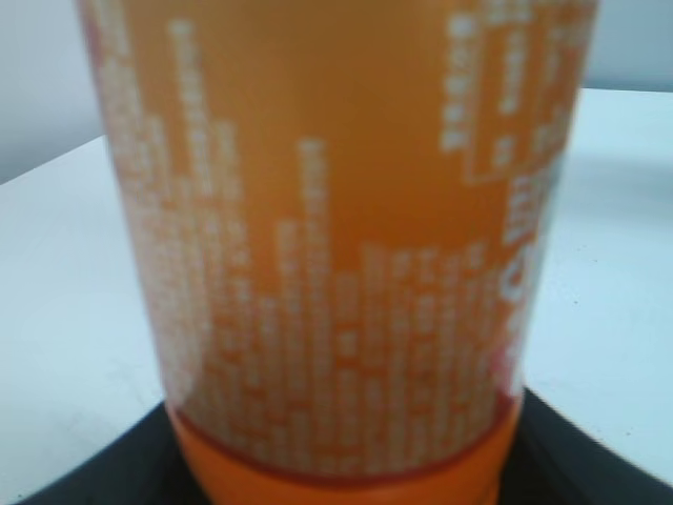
[request] How far back from the lens is pixel 128,390, in centimetres?
[reply] 21.4 cm
[request] What's the 3D distance pixel 669,146 to pixel 636,247, in centimetres?
[reply] 14.8 cm
[request] Which is nearer to us in this shot, pixel 2,26 or pixel 669,146?
[reply] pixel 669,146
[request] hey which is further back, pixel 636,247 or pixel 18,36
[reply] pixel 18,36
